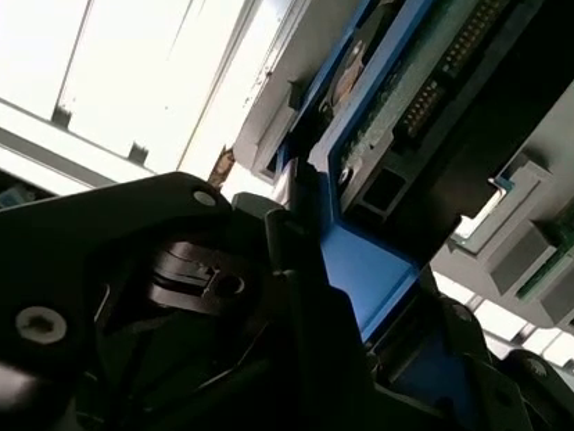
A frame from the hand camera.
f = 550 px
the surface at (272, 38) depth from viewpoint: 9.9 inches
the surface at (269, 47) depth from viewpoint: 9.9 inches
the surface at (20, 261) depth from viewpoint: 3.0 inches
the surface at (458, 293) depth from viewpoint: 11.9 inches
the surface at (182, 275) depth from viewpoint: 4.2 inches
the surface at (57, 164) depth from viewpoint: 11.1 inches
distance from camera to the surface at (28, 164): 11.0 inches
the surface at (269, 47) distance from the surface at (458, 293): 6.5 inches
